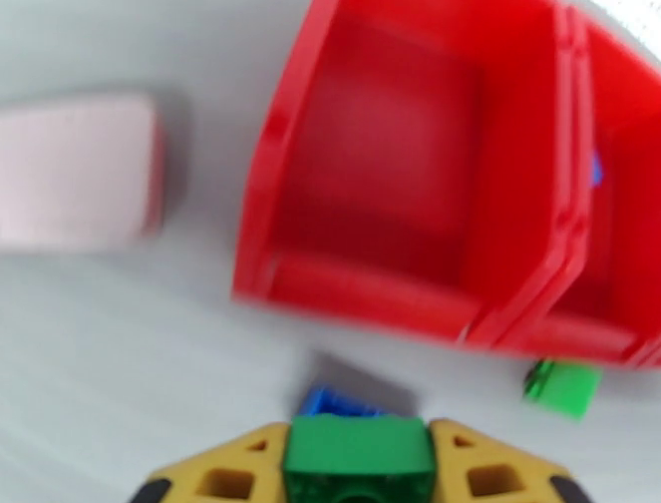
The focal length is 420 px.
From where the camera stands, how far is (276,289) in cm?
16.5

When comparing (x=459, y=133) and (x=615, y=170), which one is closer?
(x=459, y=133)

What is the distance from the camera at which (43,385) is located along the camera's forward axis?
0.563 feet

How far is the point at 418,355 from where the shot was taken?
21.1cm

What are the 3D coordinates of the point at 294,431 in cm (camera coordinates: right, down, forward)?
(-0.8, 3.8, 8.2)

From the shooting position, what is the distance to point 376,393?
20.5 cm

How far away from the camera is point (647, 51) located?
11.78 inches

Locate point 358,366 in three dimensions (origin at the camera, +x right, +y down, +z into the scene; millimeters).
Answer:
(14, 58, 205)

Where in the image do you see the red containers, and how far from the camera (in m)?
[271,200], 0.132 m

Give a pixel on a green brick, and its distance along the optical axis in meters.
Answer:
(361, 480), 0.075 meters

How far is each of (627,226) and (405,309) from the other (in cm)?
18.2

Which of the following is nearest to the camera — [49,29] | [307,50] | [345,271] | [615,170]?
[307,50]

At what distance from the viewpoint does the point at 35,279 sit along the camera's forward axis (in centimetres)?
17.6

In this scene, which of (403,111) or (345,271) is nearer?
(345,271)

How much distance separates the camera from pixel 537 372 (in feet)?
0.709

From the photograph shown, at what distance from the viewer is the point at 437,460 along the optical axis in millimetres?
71

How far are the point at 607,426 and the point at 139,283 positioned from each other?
0.322 metres

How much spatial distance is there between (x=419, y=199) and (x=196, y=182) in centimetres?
11.4

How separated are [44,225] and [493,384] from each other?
9.75 inches

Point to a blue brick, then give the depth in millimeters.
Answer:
[336, 404], 181 millimeters
